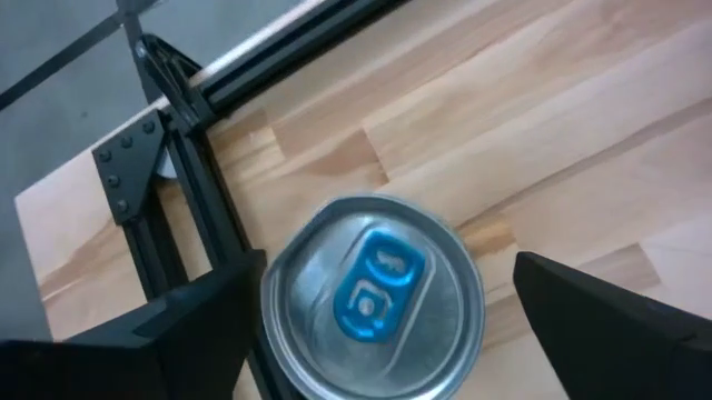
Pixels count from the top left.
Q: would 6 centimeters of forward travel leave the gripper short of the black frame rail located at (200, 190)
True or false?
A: true
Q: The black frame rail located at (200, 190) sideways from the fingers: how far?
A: 11 centimeters to the left
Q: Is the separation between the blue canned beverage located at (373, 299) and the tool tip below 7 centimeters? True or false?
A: true
